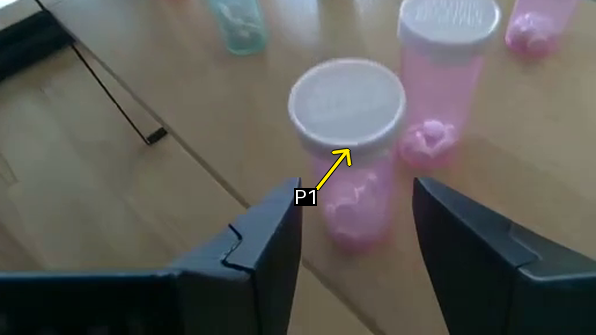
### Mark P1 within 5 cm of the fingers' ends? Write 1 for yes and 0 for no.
1

